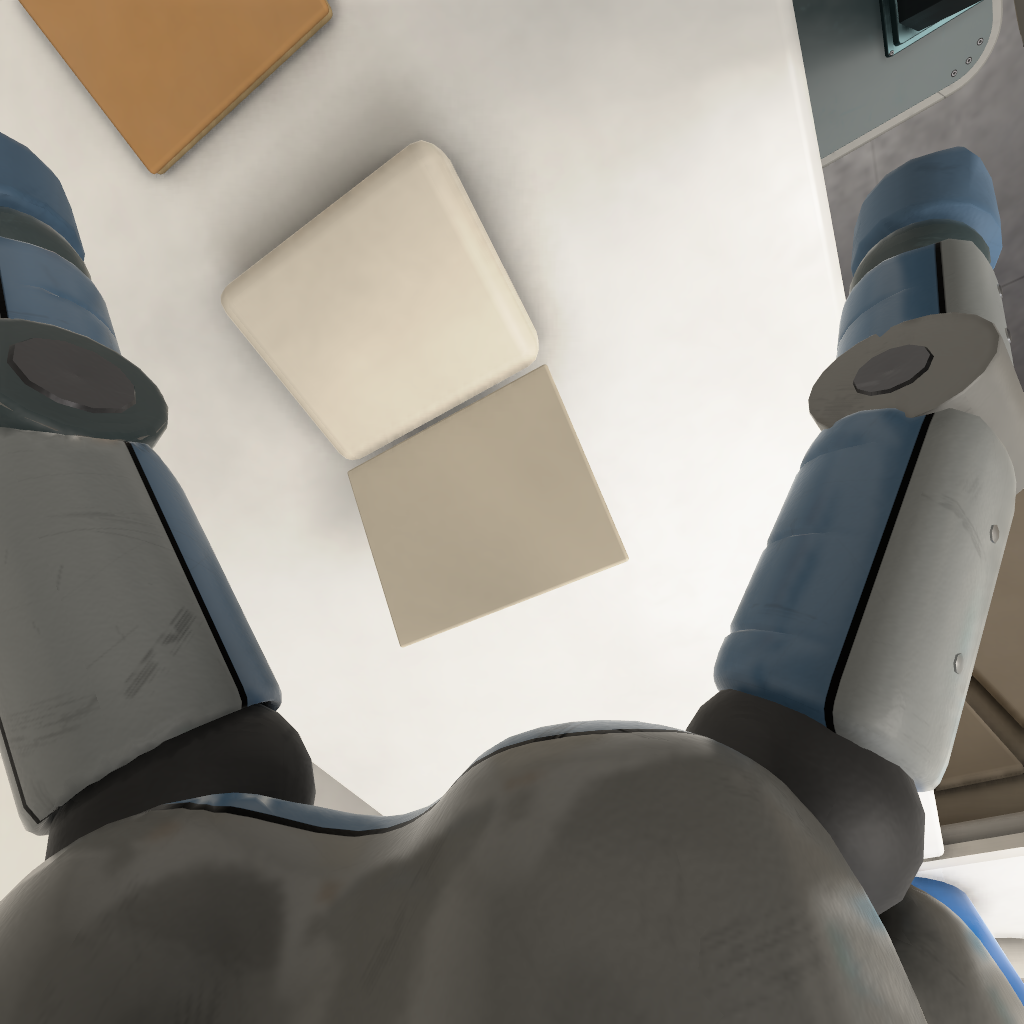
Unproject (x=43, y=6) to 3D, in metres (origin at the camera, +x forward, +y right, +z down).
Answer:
(0.242, -0.243, -0.262)

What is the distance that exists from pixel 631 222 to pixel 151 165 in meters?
0.287

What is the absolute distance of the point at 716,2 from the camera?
23.7 cm

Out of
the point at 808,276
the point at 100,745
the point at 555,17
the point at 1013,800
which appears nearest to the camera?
the point at 100,745

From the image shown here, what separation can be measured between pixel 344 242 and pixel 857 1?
94.2 cm

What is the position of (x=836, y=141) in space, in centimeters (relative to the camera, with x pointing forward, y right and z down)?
(76.4, 53.1, -60.6)

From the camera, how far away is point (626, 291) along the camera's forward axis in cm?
30.9

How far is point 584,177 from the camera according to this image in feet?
0.911

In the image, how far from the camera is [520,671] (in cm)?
51.4

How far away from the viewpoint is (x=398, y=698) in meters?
0.549

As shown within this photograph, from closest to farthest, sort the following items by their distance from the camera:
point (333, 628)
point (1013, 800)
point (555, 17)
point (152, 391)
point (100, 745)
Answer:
point (100, 745) < point (152, 391) < point (555, 17) < point (333, 628) < point (1013, 800)

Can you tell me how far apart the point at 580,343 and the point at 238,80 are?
240 mm

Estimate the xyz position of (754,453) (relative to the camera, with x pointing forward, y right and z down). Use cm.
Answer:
(36.6, 19.0, -4.6)

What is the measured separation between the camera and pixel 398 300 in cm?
27.2

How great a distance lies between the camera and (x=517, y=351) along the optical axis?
0.932 feet

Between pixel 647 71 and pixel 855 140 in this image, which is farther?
pixel 855 140

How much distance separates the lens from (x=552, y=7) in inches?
9.48

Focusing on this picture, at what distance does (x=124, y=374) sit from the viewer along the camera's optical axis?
65 millimetres

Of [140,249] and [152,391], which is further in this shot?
[140,249]

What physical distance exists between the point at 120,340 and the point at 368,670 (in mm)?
376

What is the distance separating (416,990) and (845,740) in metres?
0.042

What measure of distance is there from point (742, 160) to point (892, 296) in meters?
0.273

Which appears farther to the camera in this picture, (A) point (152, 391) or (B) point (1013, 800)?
(B) point (1013, 800)
